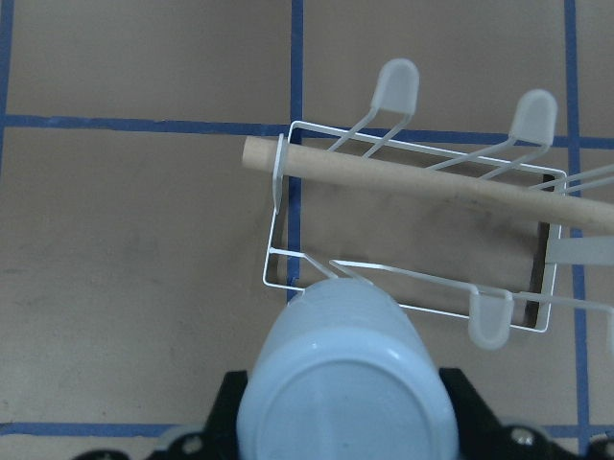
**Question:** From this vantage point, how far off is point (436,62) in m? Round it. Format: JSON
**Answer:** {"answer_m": 0.37}

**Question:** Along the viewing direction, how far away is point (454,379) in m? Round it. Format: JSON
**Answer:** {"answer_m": 0.14}

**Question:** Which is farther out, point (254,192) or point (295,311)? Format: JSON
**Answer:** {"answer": "point (254,192)"}

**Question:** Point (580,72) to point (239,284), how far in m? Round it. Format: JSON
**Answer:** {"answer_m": 0.34}

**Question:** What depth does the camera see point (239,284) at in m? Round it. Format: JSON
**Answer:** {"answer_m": 0.35}

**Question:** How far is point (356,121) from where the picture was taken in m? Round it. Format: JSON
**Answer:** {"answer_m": 0.36}

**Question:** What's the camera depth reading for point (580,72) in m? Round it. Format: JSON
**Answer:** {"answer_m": 0.37}

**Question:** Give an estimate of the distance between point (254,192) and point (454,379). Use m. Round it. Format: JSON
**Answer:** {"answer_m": 0.25}

